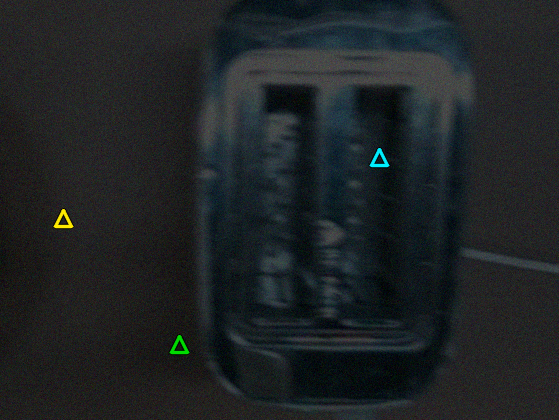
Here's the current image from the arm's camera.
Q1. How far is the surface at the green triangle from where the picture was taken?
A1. 63.6 centimetres.

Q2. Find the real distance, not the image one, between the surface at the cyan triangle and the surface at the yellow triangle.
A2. 28.6 centimetres.

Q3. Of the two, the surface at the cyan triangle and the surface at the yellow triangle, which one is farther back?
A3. The surface at the yellow triangle.

